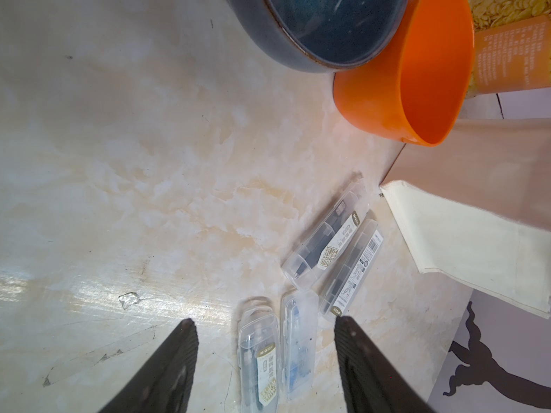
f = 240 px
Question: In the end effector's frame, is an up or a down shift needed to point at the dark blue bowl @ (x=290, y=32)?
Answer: Shift up.

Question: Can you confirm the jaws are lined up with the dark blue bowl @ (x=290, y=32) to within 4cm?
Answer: no

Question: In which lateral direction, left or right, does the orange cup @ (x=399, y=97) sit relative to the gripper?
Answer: Pretty sure it's right.

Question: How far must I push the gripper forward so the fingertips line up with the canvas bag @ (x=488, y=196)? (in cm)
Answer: Roughly 14.4cm.

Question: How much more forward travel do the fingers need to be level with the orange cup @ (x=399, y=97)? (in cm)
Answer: 12.1cm.

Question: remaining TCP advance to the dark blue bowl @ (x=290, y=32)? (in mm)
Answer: That'd be 86mm.

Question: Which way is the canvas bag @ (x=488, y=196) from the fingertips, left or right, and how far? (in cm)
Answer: Probably 21.9cm to the right.

